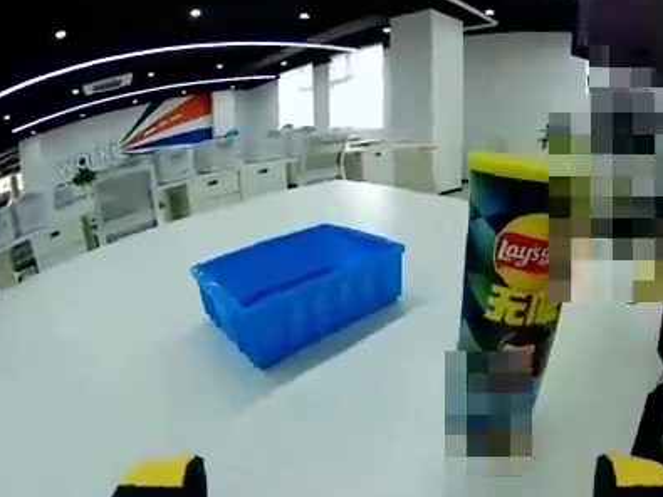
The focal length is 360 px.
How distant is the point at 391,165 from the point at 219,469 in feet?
10.827

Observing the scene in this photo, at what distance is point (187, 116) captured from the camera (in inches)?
269.79

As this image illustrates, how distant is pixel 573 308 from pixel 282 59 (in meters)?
7.006

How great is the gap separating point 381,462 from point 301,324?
16.9cm

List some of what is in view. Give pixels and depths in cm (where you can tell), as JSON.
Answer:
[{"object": "blue box", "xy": [299, 287]}, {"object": "tall chip container", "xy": [506, 279], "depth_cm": 17.0}, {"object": "yellow lid", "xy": [507, 167], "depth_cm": 15.2}, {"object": "white table", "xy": [304, 455], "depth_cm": 23.8}]

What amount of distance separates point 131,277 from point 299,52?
643.2 centimetres

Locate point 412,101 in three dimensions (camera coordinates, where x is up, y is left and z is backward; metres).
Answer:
(1.925, -0.958, -4.230)

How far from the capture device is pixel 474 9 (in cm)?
351.2

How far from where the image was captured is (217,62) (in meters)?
5.804

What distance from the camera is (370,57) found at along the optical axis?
5111 millimetres

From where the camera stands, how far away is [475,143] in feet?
15.171

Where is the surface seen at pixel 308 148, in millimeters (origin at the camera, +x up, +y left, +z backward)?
(807, 209, -2798)

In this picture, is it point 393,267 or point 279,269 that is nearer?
point 393,267

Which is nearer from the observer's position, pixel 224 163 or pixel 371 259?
pixel 371 259

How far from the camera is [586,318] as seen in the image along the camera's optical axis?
0.358 m

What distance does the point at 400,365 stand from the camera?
0.330 m

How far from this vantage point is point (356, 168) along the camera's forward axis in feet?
10.239
